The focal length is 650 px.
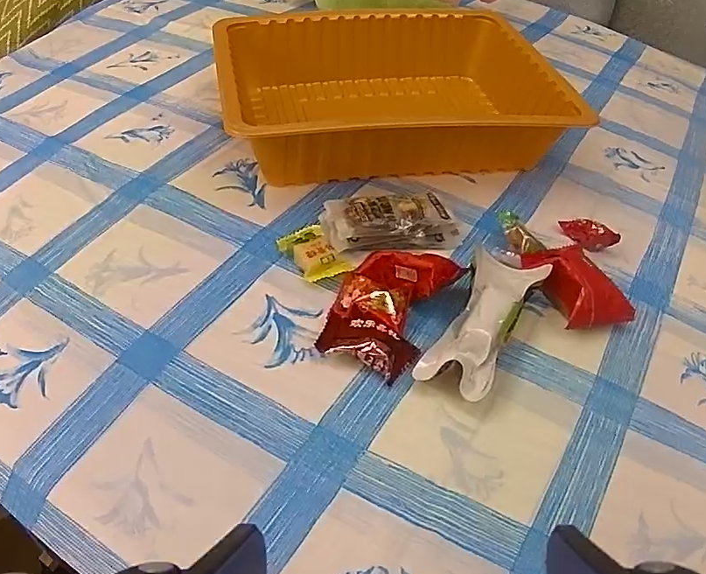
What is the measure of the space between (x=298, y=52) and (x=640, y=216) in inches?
13.13

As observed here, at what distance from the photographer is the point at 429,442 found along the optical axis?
0.322 metres

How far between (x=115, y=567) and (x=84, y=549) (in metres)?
0.019

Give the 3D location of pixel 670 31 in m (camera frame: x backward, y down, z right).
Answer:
(-0.848, -0.403, 0.463)

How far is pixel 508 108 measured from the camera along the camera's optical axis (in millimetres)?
566

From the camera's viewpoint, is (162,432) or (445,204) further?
(445,204)

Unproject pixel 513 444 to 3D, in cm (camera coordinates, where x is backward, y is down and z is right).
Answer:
(-32.3, 8.1, 8.3)

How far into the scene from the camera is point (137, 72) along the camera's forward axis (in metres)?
0.610

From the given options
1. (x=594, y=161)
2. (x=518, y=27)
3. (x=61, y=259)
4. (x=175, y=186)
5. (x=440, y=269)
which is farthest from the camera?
(x=518, y=27)

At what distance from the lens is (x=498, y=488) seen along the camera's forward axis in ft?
0.995

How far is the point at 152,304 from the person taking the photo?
1.259 feet

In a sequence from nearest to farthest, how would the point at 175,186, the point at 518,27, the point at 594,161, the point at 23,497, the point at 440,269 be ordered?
1. the point at 23,497
2. the point at 440,269
3. the point at 175,186
4. the point at 594,161
5. the point at 518,27

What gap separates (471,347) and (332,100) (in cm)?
32.1

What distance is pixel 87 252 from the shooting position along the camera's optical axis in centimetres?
41.5

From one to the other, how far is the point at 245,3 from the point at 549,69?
423 millimetres

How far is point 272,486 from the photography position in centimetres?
29.9

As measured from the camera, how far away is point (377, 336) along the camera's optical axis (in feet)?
1.165

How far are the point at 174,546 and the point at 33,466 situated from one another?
9.0 centimetres

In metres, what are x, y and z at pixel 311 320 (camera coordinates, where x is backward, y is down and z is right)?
(-0.380, 0.019, -0.025)

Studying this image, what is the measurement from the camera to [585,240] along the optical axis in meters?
0.441

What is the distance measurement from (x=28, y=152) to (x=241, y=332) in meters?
0.291
